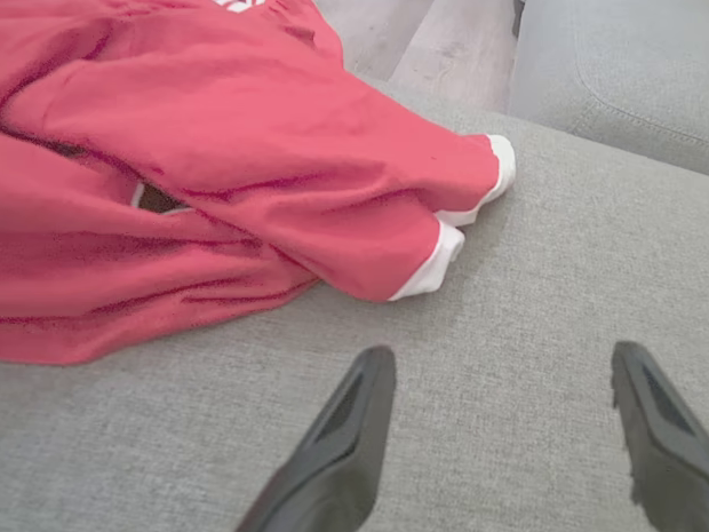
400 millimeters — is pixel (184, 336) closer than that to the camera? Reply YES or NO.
YES
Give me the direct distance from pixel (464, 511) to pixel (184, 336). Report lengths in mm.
116 millimeters
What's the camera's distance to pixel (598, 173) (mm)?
355 millimeters
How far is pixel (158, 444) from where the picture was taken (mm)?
187 millimeters
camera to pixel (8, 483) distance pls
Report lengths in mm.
179 millimeters
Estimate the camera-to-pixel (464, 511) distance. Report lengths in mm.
173 millimeters
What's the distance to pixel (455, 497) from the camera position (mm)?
176 millimeters
